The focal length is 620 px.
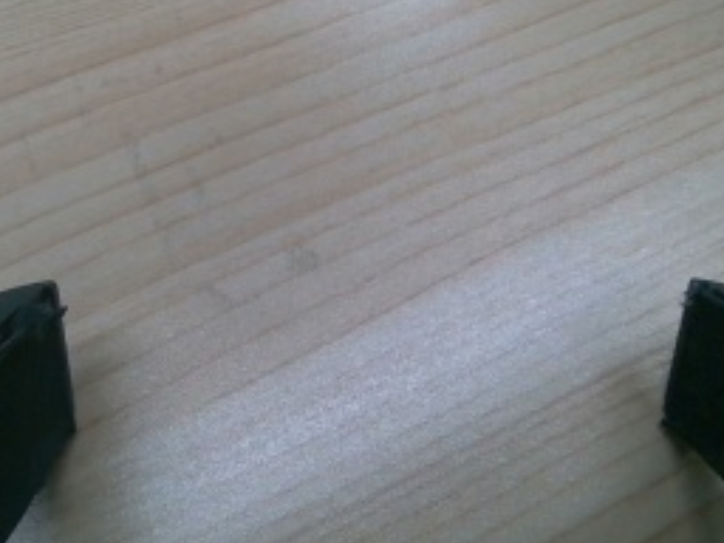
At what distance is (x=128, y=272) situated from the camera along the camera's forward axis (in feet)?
0.345

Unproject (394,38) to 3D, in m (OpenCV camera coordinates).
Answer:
(0.007, -0.050, 0.134)

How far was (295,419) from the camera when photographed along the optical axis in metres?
0.096

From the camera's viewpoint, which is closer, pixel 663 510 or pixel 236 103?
pixel 663 510

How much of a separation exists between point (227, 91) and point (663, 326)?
3.63 inches

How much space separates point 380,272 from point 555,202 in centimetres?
3.6

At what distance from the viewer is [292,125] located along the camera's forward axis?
12.2cm

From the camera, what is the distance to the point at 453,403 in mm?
100

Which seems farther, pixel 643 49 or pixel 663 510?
pixel 643 49

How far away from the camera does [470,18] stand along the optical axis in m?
0.138

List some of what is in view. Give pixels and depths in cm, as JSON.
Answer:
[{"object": "table", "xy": [298, 142], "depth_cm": 12.0}]

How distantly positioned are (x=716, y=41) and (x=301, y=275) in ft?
0.346

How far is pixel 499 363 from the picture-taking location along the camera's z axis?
4.06 inches

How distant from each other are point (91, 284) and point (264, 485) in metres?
0.046

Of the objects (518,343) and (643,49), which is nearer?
(518,343)

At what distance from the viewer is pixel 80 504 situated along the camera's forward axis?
0.088 meters

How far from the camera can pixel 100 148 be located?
116 mm

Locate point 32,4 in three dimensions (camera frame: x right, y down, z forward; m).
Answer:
(-0.075, -0.061, 0.131)
